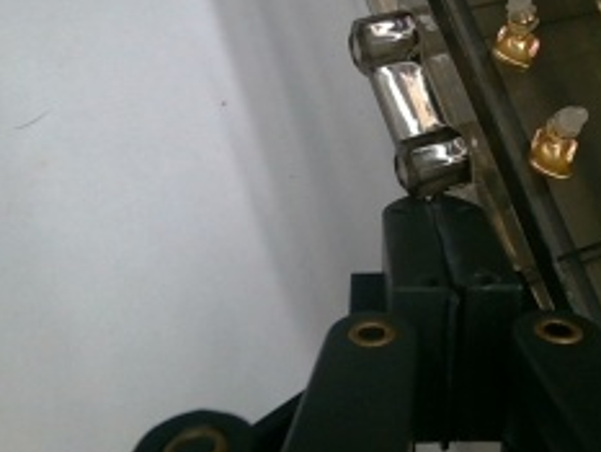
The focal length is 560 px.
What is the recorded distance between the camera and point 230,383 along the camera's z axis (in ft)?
0.455

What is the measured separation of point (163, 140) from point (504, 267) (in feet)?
0.343

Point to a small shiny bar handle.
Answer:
(406, 96)

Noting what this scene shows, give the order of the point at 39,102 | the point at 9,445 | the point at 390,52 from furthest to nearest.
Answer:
the point at 39,102 → the point at 9,445 → the point at 390,52

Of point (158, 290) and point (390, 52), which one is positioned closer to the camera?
point (390, 52)

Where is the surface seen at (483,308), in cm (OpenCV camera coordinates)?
(2.4, 1.1, 7.2)

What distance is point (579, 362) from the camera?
0.198 ft

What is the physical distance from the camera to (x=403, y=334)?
0.222 feet

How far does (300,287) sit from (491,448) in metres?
0.062

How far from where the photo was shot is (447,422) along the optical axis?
0.251 feet

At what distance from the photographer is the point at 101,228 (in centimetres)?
14.7

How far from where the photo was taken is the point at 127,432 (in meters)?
0.136

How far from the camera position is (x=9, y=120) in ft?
0.504

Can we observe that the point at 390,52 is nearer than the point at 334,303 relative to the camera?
Yes

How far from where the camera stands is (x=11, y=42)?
0.159 meters

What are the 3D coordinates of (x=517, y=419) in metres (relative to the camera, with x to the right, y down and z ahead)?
(0.028, 0.025, 0.069)

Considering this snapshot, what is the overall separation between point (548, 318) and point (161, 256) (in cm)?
10.2

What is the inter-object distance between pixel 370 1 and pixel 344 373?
13.2 centimetres
